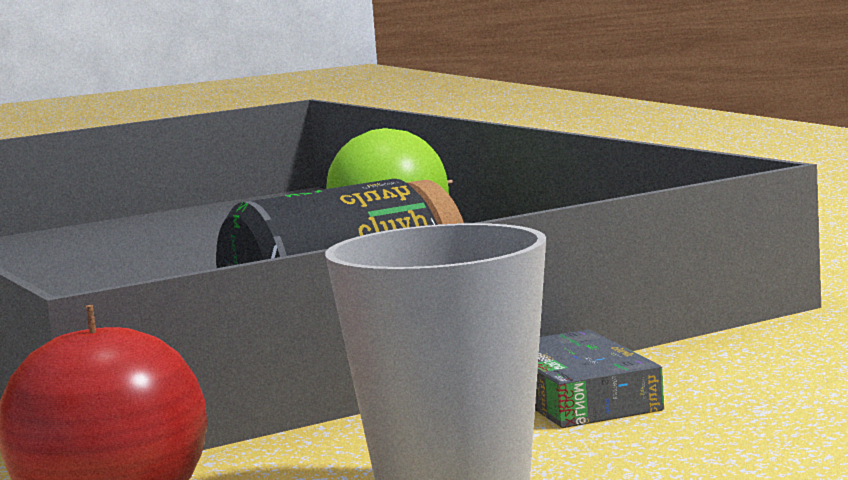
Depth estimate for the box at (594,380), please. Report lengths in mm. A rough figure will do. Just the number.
692

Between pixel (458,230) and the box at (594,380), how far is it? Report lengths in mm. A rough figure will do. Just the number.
99

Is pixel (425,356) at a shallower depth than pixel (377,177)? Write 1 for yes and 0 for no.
1

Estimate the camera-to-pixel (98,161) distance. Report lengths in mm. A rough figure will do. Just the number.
1278

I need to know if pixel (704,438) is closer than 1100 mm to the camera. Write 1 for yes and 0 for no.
1

